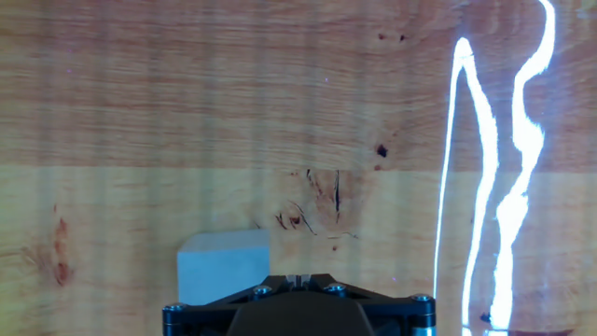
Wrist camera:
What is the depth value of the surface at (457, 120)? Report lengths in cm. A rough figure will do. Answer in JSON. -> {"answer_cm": 35}
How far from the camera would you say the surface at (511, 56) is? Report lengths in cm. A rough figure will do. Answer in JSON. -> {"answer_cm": 35}
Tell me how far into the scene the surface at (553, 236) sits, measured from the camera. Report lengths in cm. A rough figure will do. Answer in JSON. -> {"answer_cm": 36}
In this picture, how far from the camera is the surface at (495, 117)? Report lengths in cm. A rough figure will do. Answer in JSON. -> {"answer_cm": 35}
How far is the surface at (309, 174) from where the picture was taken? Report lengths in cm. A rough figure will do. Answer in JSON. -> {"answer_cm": 34}
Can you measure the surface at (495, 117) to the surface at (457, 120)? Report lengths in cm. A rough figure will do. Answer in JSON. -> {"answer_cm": 3}
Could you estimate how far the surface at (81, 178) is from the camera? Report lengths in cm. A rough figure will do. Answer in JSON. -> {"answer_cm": 33}
